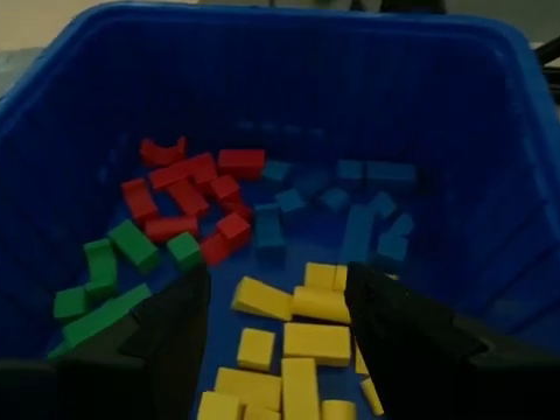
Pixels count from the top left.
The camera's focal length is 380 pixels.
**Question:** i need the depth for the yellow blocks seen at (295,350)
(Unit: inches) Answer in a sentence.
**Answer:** The yellow blocks seen at (295,350) sits 13.7 inches from the camera.

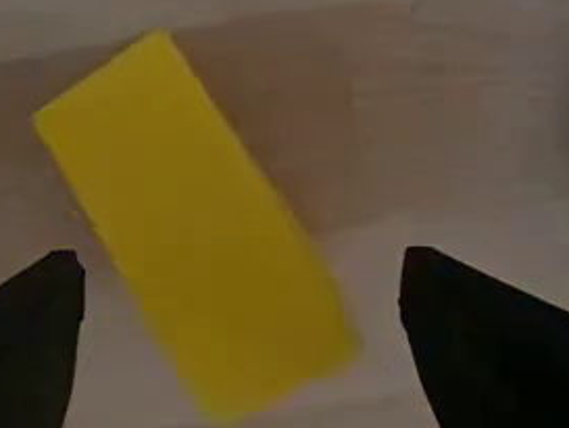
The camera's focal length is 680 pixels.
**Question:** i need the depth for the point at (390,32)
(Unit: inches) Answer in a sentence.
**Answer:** The point at (390,32) sits 4.9 inches from the camera.

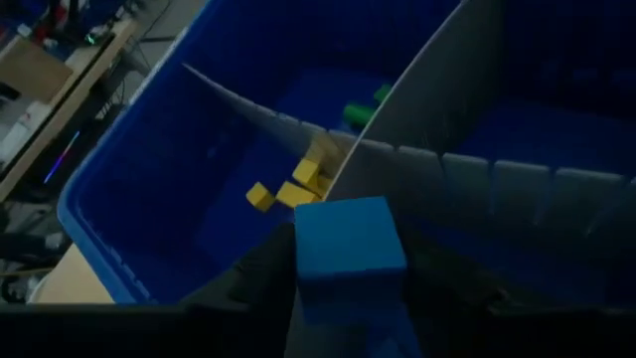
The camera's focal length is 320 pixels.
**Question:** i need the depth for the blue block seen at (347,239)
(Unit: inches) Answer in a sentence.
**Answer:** The blue block seen at (347,239) sits 3.8 inches from the camera.

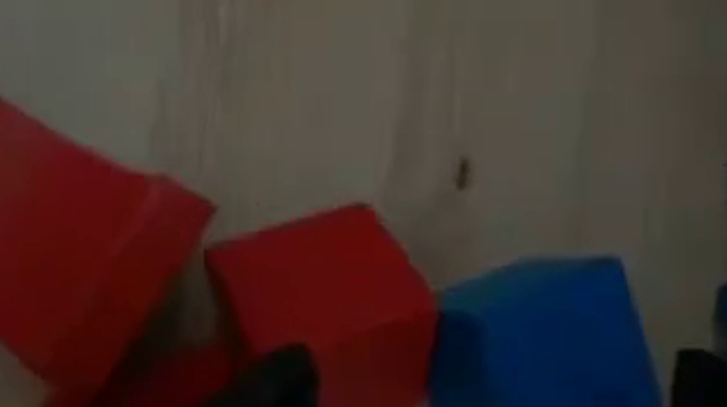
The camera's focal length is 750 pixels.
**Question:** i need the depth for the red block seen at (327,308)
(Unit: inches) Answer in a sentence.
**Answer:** The red block seen at (327,308) sits 4.8 inches from the camera.

